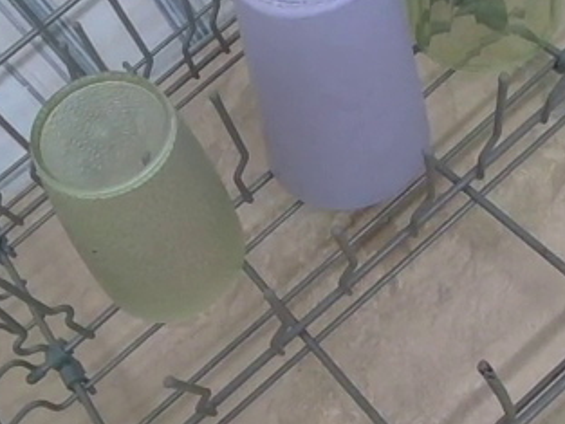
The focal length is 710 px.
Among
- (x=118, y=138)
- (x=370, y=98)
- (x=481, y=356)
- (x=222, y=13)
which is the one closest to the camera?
(x=118, y=138)

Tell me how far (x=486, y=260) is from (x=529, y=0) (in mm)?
130

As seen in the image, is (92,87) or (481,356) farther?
(481,356)

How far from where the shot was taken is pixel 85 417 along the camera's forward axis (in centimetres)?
40.1

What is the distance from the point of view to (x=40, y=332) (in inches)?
17.26

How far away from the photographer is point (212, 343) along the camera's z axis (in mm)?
396

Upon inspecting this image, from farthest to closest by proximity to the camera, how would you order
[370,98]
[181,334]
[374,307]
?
[181,334] → [374,307] → [370,98]

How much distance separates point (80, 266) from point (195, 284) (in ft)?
0.50

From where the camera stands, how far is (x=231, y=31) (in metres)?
0.52

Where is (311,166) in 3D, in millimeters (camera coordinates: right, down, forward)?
(14, -21, 333)

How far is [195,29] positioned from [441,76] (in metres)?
0.20

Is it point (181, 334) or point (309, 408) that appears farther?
point (181, 334)

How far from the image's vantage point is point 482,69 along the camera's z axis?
0.38 m

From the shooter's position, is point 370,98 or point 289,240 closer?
point 370,98

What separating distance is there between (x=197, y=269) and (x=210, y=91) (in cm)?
20.1

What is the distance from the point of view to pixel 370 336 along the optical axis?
365 mm

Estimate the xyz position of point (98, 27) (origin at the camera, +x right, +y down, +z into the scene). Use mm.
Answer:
(-130, -130, 512)

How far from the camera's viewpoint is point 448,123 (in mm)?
414

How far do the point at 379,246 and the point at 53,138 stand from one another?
187 mm

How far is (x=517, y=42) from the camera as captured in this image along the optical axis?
35.9 centimetres

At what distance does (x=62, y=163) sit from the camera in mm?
273

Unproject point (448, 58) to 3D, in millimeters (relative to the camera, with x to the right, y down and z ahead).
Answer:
(88, -81, 373)

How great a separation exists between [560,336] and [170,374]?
210 mm
